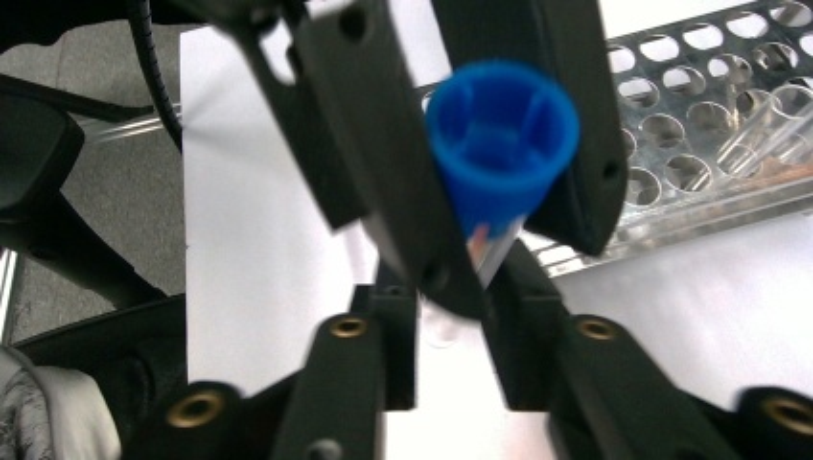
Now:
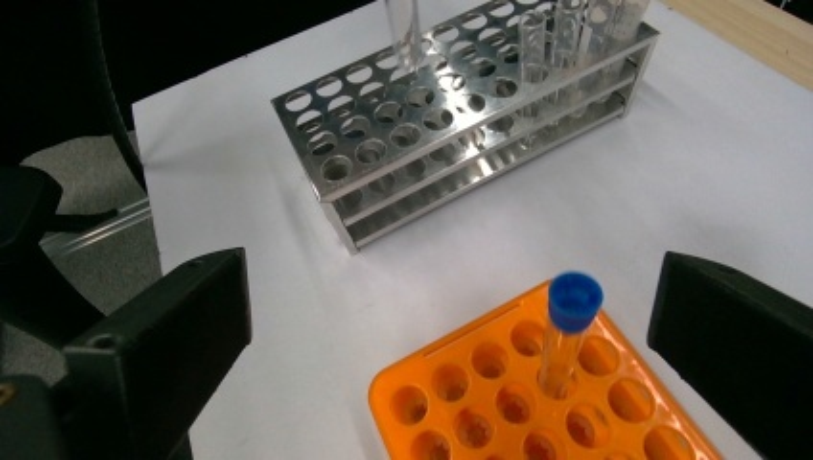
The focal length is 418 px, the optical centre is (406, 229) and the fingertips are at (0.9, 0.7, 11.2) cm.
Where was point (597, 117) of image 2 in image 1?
[777, 212]
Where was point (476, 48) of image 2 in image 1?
[659, 98]
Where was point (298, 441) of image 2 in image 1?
out of view
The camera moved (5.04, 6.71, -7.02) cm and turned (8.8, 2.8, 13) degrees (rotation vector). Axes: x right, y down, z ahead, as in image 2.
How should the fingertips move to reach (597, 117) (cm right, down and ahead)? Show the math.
Match in image 1: (777, 212)
Lens distortion: small
With the camera's turn undone = (777, 212) rotated by (-8.8, -2.8, -13) degrees = (733, 198)
Shift in x = 733 − 597 = 136 px
Pixels from centre = 733 − 406 = 327 px
Depth = (focal length × move right − pixels from centre × move ahead) / shift = (418 × 5.04 − 327 × (-7.02)) / 136 = (2106.72 − (-2295.54)) / 136 = 4402.26 / 136 = 32.4 cm
Right of the camera = (x − centre x) × depth / focal length = (597 − 406) × 32.4 / 418 = 14.8 cm
Down from the camera = (y − centre y) × depth / focal length = (117 − 229) × 32.4 / 418 = -8.7 cm
From the fingertips = (right, down, depth) − fingertips = (14.8, -8.7, 32.4) − (0.9, 0.7, 11.2) = (13.9, -9.4, 21.2) cm
Between the fingers? no
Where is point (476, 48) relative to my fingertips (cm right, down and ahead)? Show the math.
Match in image 1: (659, 98)
Lens distortion: small
With the camera's turn undone = (659, 98) rotated by (-8.8, -2.8, -13) degrees = (596, 121)
Shift in x = 596 − 476 = 120 px
Pixels from centre = 596 − 406 = 190 px
Depth = (focal length × move right − pixels from centre × move ahead) / shift = (418 × 5.04 − 190 × (-7.02)) / 120 = (2106.72 − (-1333.8)) / 120 = 3440.52 / 120 = 28.7 cm
Right of the camera = (x − centre x) × depth / focal length = (476 − 406) × 28.7 / 418 = 4.8 cm
Down from the camera = (y − centre y) × depth / focal length = (48 − 229) × 28.7 / 418 = -12.4 cm
From the fingertips = (right, down, depth) − fingertips = (4.8, -12.4, 28.7) − (0.9, 0.7, 11.2) = (3.9, -13.1, 17.5) cm
Between the fingers? no
